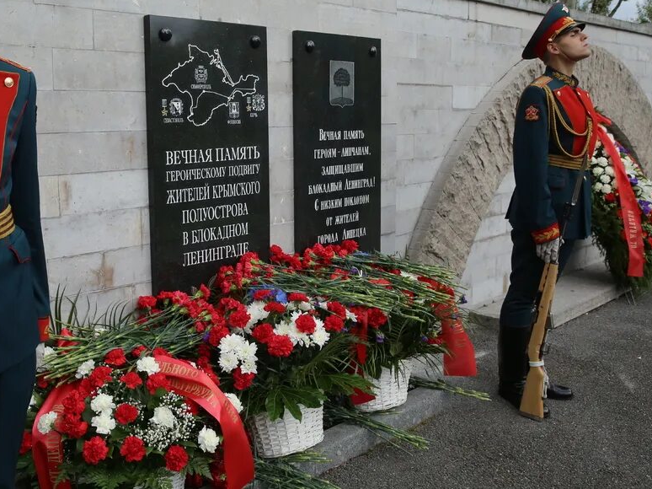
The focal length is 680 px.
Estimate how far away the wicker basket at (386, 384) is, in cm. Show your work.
Edge pixels: (406, 360), (374, 412)
Physical size ≈ 29.1 cm
Size in pixels = √((406 - 374)² + (412 - 360)²) = 61 px
Distance from the camera = focal length · physical size / size in pixels = 680 · 29.1 / 61 = 324.4 cm
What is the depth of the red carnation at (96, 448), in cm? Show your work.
Edge pixels: (95, 436), (95, 464)
Physical size ≈ 9.3 cm
Size in pixels = 464 - 436 = 28 px
Distance from the camera = focal length · physical size / size in pixels = 680 · 9.3 / 28 = 225.9 cm
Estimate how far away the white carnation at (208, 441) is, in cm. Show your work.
Edge pixels: (205, 426), (205, 452)
Physical size ≈ 9.2 cm
Size in pixels = 452 - 426 = 26 px
Distance from the camera = focal length · physical size / size in pixels = 680 · 9.2 / 26 = 240.6 cm
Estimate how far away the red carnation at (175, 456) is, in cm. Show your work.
Edge pixels: (176, 444), (176, 472)
Physical size ≈ 9.1 cm
Size in pixels = 472 - 444 = 28 px
Distance from the camera = focal length · physical size / size in pixels = 680 · 9.1 / 28 = 221.0 cm
